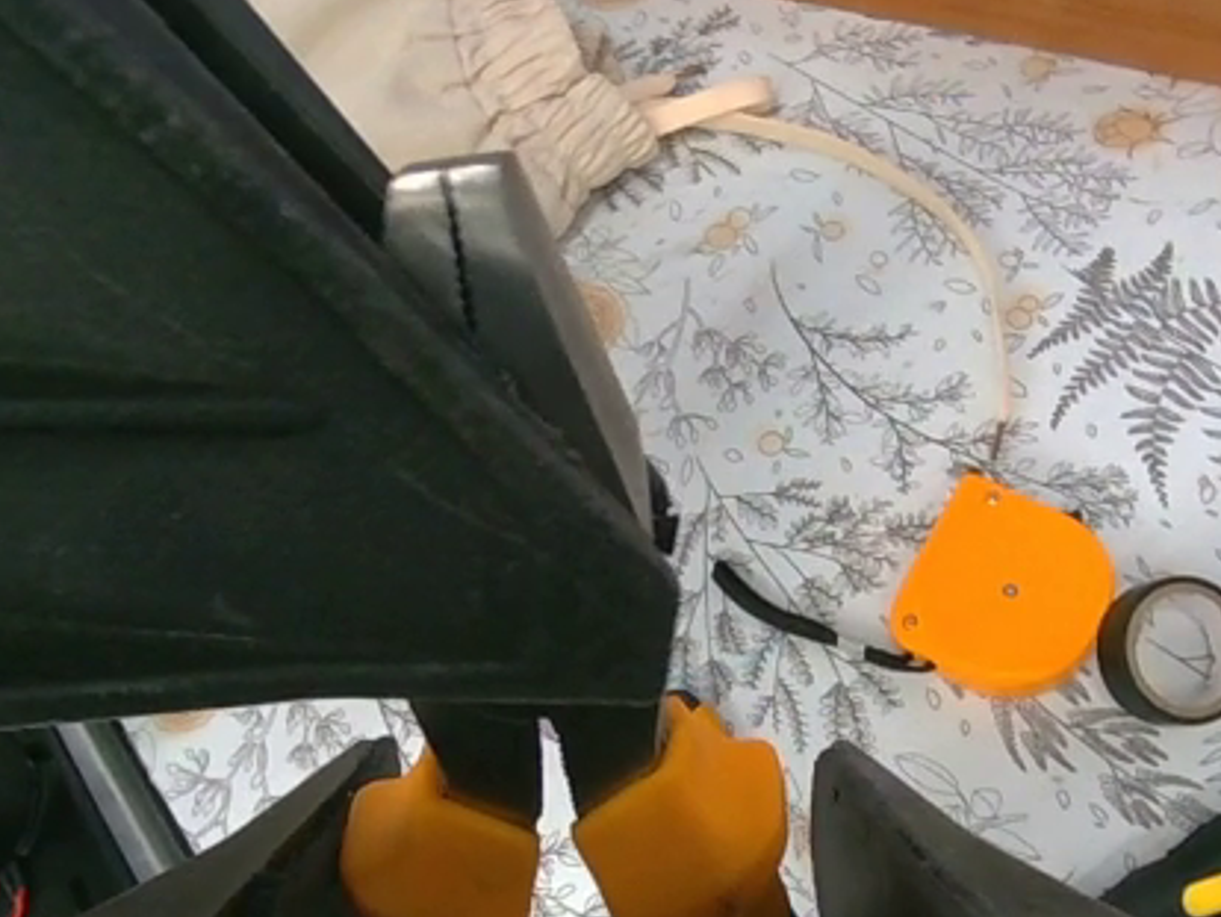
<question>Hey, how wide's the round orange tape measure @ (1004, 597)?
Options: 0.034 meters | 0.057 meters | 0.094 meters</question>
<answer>0.057 meters</answer>
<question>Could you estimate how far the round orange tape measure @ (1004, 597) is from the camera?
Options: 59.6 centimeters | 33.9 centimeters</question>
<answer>33.9 centimeters</answer>
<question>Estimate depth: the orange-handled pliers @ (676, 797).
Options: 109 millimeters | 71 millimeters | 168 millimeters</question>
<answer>109 millimeters</answer>
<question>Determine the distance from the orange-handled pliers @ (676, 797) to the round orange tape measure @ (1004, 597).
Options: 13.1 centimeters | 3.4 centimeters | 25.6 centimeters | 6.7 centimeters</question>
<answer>25.6 centimeters</answer>
